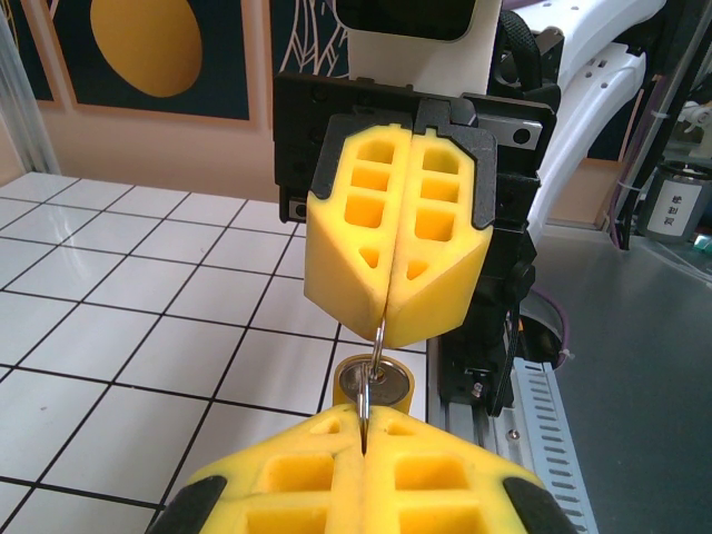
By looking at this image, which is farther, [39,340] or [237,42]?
[237,42]

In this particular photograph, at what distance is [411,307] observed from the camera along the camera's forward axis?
106mm

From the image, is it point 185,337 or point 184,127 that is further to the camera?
point 184,127

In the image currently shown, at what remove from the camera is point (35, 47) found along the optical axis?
2.321ft

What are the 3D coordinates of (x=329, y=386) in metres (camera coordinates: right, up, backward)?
(-0.023, -0.114, -0.428)

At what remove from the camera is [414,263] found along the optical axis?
110 mm

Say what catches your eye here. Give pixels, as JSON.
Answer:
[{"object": "keyring", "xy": [376, 353]}, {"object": "yellow-headed key", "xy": [383, 387]}]

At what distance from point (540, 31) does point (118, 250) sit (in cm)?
55.0

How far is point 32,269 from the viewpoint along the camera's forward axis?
54.5 cm

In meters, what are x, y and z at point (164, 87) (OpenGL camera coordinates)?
(-0.311, 0.298, -0.715)

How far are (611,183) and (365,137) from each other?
0.692 meters

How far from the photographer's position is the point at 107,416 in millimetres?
386

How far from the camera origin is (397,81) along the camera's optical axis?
0.155 meters

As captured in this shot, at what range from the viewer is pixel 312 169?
0.169 metres

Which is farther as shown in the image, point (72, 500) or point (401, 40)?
point (72, 500)

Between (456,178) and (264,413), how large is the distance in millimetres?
335

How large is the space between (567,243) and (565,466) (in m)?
0.399

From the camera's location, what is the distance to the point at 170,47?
679 mm
